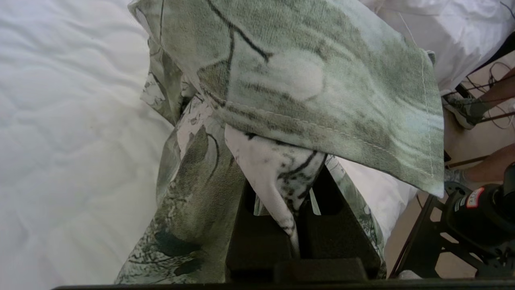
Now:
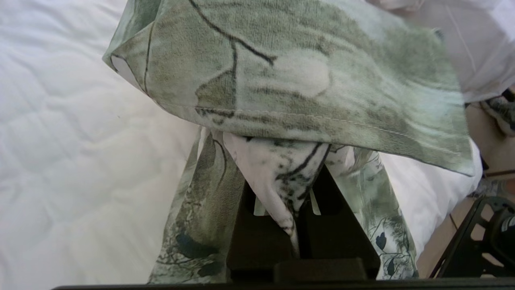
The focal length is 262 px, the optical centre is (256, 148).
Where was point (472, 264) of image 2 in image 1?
[431, 242]
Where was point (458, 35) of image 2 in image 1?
[412, 39]
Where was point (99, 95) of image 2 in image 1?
[71, 107]
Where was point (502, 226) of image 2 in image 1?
[455, 207]
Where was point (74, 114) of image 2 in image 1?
[46, 126]
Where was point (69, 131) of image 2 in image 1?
[41, 143]
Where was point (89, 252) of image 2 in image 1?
[67, 260]
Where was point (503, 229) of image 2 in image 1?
[455, 209]
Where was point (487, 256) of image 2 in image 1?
[444, 235]
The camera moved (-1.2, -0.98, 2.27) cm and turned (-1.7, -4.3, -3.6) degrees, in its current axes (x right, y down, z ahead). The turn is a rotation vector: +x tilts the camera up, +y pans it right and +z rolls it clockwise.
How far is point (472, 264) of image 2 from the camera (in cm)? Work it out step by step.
Same point in image 1: (431, 242)
Lens distortion: small
Corrected for the turn = (431, 242) rotated by (1.7, 4.3, 3.6) degrees = (452, 250)
Parallax in x = 452 - 472 = -20 px
Pixels from centre = 452 - 256 = 196 px
Depth = (focal length · move right - pixels from centre · move ahead) / parallax = (262 · (-1.2) - 196 · 2.27) / (-20) = (-314.4 - 444.92) / (-20) = -759.32 / (-20) = 38.0 cm
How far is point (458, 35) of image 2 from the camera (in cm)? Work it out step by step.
Same point in image 1: (412, 39)
Lens distortion: small
Corrected for the turn = (412, 39) rotated by (1.7, 4.3, 3.6) degrees = (450, 35)
Parallax in x = 450 - 458 = -8 px, too small to triangulate
Estimated depth ≈ 80.0 cm
